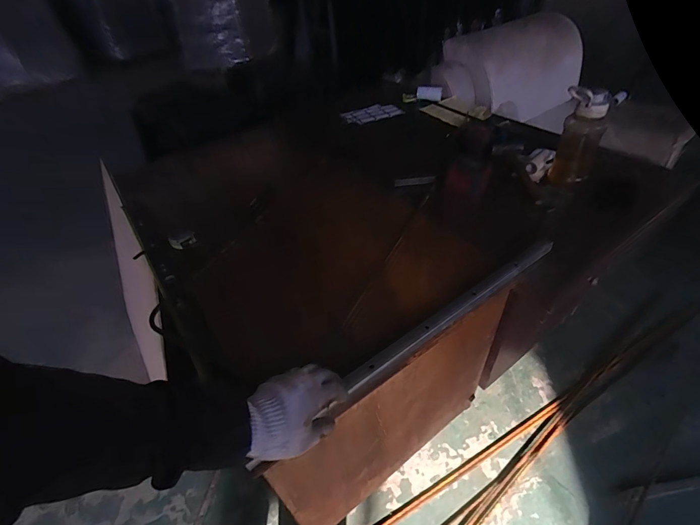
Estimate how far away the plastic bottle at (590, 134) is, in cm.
95.1
